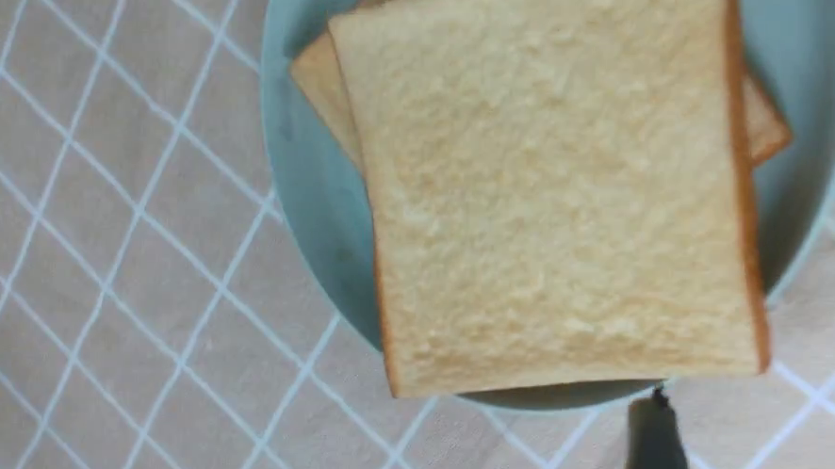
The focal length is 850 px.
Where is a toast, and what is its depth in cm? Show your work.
Position in the image: (569, 264)
Edge pixels: (364, 164), (746, 136)
Span in pixels = sqrt((746 - 364)^2 + (164 - 136)^2) = 383 px
True span: about 11.0 cm
Distance from the camera = focal length * true span / span in pixels = 850 * 11.0 / 383 = 24.4 cm
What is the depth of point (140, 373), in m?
0.364
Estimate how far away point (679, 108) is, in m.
0.213
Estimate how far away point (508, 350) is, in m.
0.243
